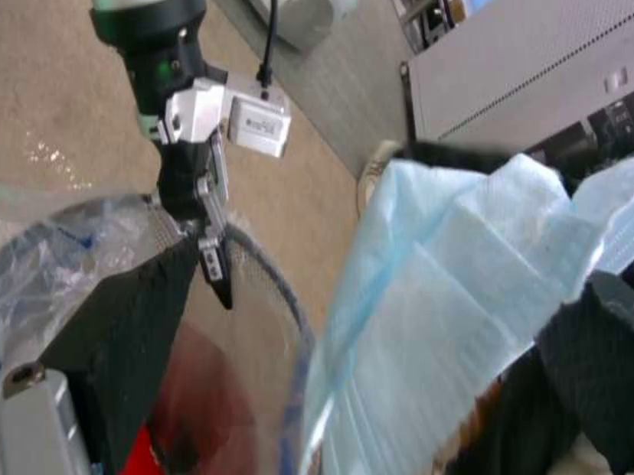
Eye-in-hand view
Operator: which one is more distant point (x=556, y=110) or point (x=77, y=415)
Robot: point (x=556, y=110)
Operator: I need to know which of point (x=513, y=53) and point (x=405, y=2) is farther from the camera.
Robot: point (x=405, y=2)
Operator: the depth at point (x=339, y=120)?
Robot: roughly 1.33m
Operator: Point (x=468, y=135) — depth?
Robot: roughly 1.70m
